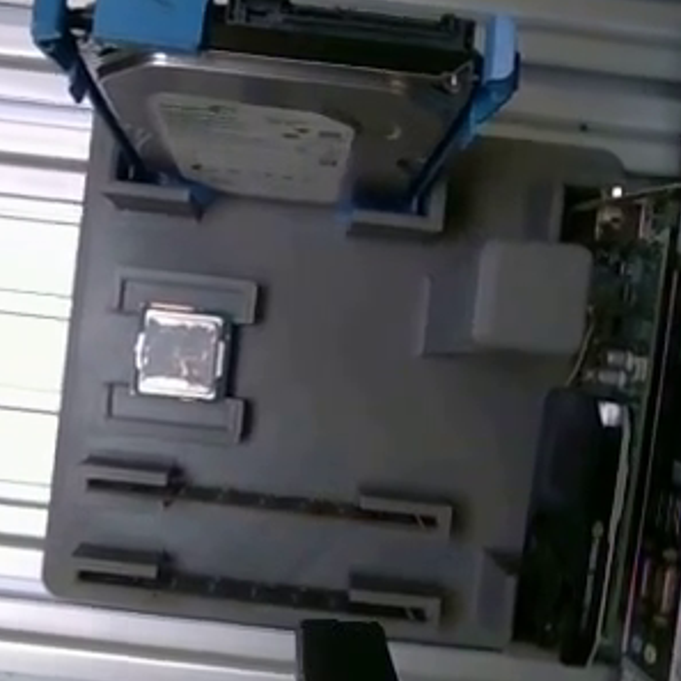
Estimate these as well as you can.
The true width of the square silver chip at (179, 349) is 3.5cm.
